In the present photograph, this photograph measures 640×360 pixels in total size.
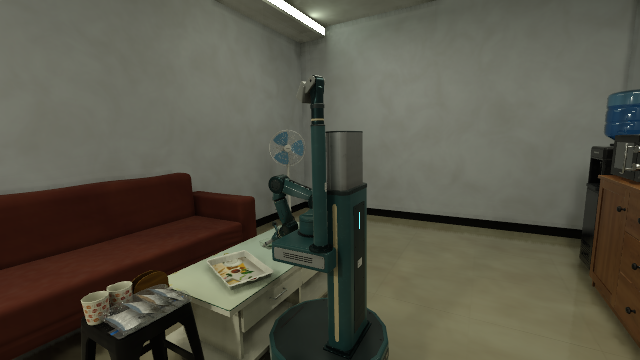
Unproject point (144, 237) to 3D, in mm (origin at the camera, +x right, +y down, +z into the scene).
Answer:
(-1228, 402, 2002)

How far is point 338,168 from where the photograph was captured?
3.427 ft

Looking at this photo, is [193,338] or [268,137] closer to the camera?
[193,338]

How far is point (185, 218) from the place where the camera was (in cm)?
246.3

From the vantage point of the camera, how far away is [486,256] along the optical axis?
2.589 m

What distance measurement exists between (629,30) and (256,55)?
144.69 inches

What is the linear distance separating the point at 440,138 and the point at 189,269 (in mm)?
3079

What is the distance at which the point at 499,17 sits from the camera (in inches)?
119.63

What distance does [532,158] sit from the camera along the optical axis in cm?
306.6

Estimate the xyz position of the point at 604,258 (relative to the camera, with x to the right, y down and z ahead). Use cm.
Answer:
(183.6, 50.7, 184.6)

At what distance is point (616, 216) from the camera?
1.718m

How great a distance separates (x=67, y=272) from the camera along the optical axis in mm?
1472

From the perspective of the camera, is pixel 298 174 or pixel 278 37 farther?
pixel 298 174

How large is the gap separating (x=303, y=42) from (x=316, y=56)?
0.314 metres

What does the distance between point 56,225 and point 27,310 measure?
2.222 ft

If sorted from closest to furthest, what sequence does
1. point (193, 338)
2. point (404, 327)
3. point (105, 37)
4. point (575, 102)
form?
point (193, 338)
point (404, 327)
point (105, 37)
point (575, 102)

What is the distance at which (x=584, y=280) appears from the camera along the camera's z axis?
212.9cm

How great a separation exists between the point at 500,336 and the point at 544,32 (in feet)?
9.738

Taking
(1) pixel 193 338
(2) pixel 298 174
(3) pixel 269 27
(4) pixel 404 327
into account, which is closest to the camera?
(1) pixel 193 338

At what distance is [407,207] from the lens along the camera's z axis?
379.7 cm

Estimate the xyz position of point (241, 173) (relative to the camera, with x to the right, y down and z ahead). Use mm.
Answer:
(-916, -76, 3340)

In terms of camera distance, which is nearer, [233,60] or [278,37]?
[233,60]

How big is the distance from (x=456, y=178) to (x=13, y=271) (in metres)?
3.832
